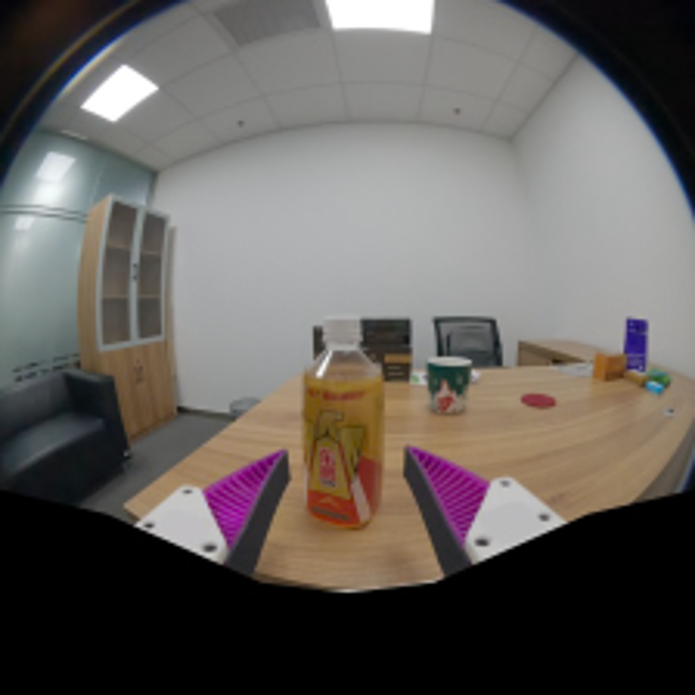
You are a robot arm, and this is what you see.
Give your best guess for how wide the bottle is. Report lengths in inches. Leave out the unit.
2.3
